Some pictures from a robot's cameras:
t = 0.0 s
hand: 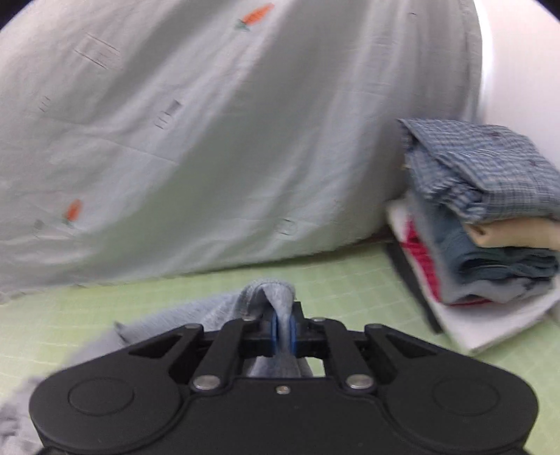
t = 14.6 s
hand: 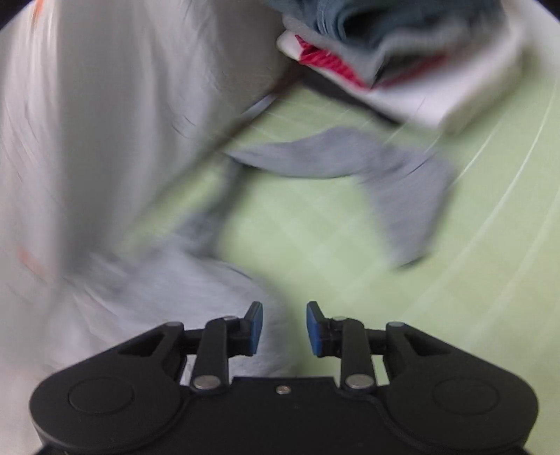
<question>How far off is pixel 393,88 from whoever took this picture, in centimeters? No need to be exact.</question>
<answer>Around 21 cm.</answer>
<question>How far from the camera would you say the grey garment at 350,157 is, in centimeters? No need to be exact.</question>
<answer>The grey garment at 350,157 sits about 27 cm away.</answer>
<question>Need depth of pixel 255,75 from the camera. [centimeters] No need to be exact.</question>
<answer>36 cm or so.</answer>
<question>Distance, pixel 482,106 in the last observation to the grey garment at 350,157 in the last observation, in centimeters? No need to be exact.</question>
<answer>Straight line: 18 cm.</answer>
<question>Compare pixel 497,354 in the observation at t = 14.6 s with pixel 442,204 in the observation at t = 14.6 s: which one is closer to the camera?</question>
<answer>The nearer one is pixel 497,354 in the observation at t = 14.6 s.</answer>
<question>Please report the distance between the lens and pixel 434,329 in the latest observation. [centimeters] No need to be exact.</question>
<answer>Roughly 15 cm.</answer>
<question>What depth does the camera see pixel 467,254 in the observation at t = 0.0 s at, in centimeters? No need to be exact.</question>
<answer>25 cm, roughly.</answer>
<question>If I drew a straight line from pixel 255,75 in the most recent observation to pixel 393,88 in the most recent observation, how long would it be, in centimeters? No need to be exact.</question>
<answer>About 25 cm, straight-line.</answer>
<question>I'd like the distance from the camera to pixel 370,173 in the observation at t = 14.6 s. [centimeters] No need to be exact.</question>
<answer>It's roughly 24 cm from the lens.</answer>
